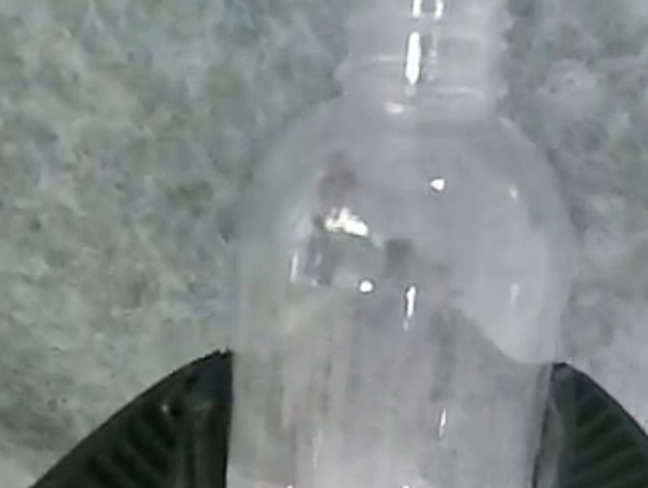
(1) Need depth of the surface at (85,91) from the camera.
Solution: Approximately 12.1 centimetres.
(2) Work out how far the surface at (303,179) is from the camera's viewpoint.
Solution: Approximately 12.7 centimetres.
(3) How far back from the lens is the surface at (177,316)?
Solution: Approximately 13.4 centimetres.
